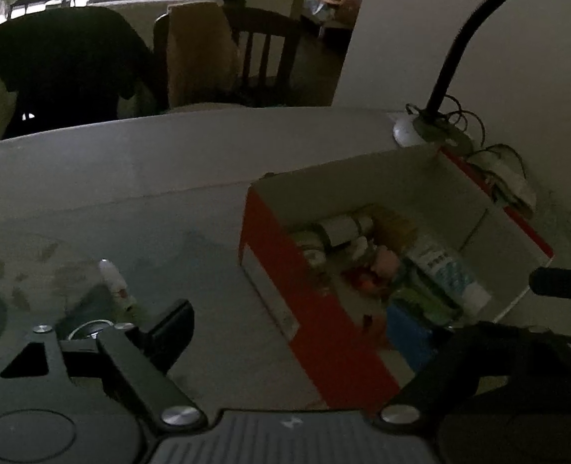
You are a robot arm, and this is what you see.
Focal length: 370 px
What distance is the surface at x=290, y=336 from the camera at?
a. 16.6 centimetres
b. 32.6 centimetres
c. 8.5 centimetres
b
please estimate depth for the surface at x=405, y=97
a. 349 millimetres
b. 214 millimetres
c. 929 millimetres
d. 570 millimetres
c
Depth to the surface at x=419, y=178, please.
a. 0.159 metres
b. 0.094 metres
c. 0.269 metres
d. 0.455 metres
d
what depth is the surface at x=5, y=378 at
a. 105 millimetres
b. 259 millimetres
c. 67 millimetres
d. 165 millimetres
c
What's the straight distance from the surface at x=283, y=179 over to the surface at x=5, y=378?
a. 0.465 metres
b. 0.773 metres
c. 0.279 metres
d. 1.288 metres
c
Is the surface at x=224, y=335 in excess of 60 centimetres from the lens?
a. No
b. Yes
a
